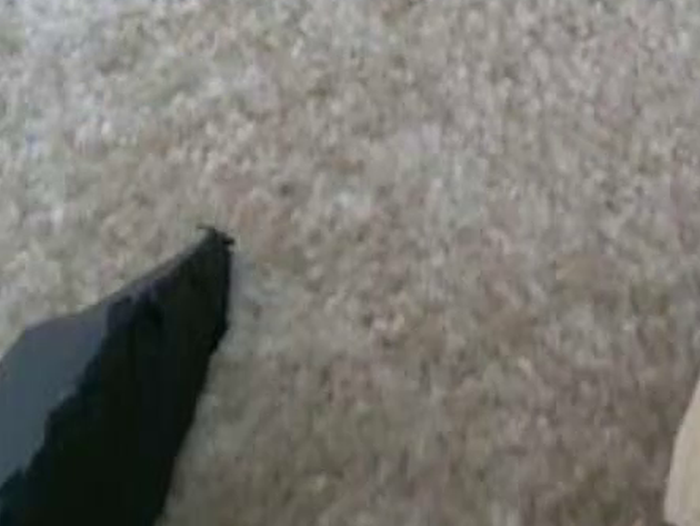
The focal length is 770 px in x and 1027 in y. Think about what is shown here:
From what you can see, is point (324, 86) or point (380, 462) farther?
point (324, 86)

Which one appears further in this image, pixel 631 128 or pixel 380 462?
pixel 631 128

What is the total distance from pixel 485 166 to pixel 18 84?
0.09 metres

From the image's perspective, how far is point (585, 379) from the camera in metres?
0.11

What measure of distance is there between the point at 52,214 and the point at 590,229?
9.3 cm

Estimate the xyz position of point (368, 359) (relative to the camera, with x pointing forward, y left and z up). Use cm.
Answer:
(11.7, -0.3, -1.1)

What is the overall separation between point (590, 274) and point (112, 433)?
0.233ft

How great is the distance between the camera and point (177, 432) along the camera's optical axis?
0.11 metres

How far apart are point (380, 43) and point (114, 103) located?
0.05 metres

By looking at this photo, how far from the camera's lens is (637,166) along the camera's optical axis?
13.0 cm

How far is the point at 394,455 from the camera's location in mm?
108

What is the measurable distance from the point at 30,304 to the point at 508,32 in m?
0.09

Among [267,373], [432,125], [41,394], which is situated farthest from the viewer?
[432,125]

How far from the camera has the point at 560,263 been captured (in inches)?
4.78

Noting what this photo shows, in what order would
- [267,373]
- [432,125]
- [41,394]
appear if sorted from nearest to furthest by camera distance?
[41,394], [267,373], [432,125]

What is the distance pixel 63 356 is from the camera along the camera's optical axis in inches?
3.72

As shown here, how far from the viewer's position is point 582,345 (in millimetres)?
112

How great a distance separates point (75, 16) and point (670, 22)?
0.12m

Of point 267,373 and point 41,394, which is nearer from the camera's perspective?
point 41,394

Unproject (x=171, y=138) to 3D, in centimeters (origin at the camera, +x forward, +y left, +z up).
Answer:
(15.0, 3.2, 1.7)

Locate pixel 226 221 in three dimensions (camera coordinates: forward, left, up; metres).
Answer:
(0.137, 0.020, 0.005)

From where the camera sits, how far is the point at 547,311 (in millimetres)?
117

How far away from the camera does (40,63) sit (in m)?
0.17
